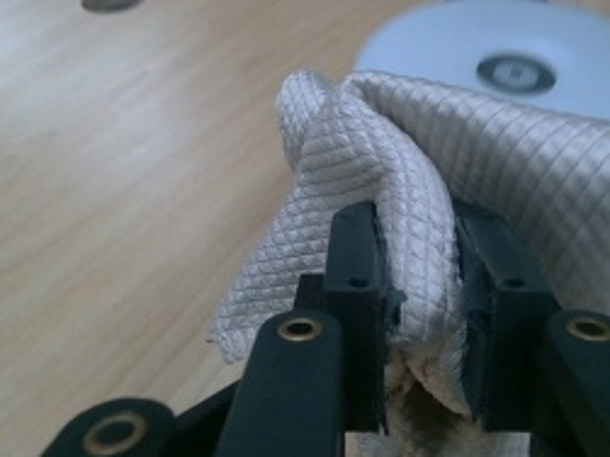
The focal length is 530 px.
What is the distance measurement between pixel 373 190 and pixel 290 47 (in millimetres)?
294

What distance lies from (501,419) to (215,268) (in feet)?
0.607

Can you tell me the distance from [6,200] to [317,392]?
0.277m

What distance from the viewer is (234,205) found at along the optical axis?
272 millimetres

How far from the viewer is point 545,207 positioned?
0.286 ft

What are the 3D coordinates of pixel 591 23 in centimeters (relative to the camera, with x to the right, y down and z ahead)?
(7.6, -5.4, 13.0)

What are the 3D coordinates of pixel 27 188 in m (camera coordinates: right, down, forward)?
(-0.145, -0.021, 0.293)

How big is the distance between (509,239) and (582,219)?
0.045ft

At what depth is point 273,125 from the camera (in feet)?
1.025

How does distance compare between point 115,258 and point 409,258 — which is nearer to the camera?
point 409,258

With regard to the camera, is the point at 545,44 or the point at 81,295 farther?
the point at 81,295

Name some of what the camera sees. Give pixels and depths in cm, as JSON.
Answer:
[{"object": "cream quilted cloth", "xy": [475, 168], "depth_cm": 9.4}]

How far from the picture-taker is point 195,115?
12.73 inches

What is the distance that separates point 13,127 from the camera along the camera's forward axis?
32.9cm

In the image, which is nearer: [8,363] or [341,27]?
[8,363]

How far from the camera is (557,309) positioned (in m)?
0.071

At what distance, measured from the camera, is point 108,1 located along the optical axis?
0.431 meters

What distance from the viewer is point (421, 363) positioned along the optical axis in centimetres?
8.5
